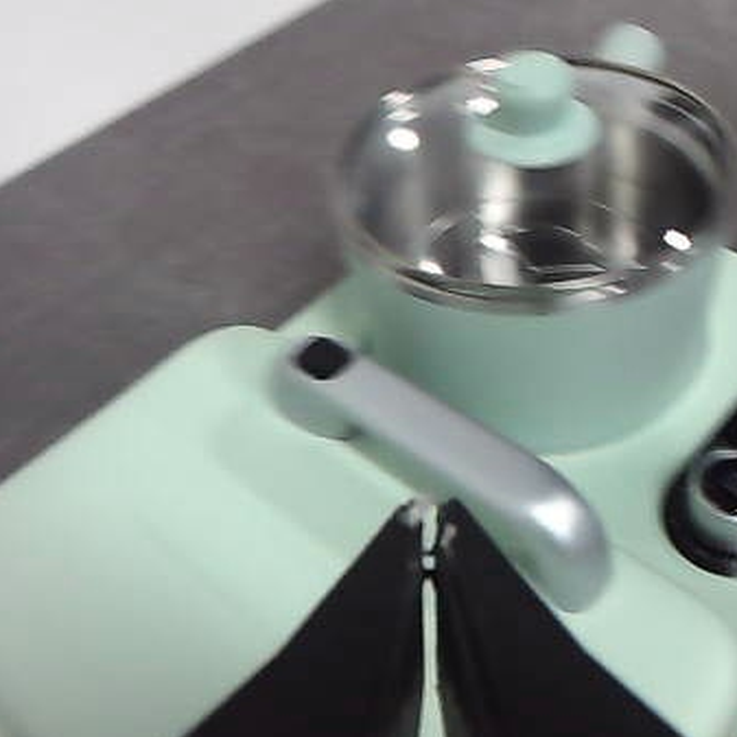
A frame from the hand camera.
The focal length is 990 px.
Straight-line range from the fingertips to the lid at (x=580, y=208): 323 millimeters.
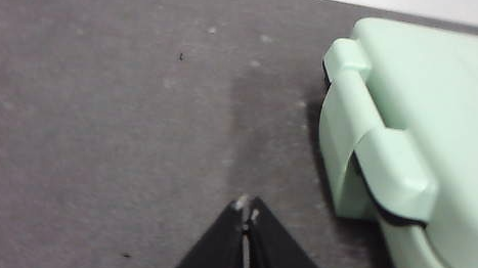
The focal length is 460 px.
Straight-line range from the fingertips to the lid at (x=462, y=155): 157 millimeters.
